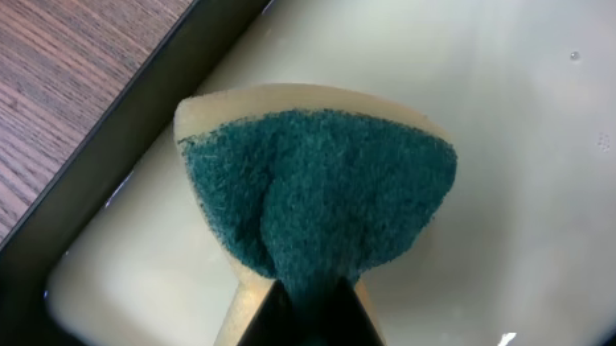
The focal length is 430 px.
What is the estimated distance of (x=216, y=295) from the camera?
0.514ft

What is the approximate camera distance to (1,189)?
151mm

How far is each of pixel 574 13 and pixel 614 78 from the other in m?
0.026

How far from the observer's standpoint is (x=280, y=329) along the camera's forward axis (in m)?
0.072

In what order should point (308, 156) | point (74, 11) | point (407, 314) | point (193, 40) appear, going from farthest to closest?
point (407, 314)
point (74, 11)
point (193, 40)
point (308, 156)

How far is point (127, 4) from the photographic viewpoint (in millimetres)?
138

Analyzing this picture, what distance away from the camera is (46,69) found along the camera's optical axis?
14.2cm

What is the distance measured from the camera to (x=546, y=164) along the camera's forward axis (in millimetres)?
147

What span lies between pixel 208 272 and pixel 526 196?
0.380 ft

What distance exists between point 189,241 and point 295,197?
0.080 meters

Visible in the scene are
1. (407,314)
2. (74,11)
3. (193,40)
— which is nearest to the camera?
(193,40)

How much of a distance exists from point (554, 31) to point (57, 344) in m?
0.198

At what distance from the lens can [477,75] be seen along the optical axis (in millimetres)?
140

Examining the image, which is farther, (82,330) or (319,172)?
(82,330)

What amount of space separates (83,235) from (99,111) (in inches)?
1.70

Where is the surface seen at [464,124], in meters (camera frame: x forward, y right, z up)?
(0.144, 0.053, 0.016)

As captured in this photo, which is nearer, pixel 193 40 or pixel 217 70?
pixel 193 40

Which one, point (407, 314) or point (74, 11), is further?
point (407, 314)

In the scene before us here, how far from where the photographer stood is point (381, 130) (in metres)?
0.087

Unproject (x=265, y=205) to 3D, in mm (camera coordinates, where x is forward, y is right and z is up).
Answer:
(86, -8, -6)

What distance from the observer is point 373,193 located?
89 millimetres

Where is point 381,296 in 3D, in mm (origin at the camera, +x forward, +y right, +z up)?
(159, 27, -45)

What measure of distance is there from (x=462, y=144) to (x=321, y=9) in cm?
6.5
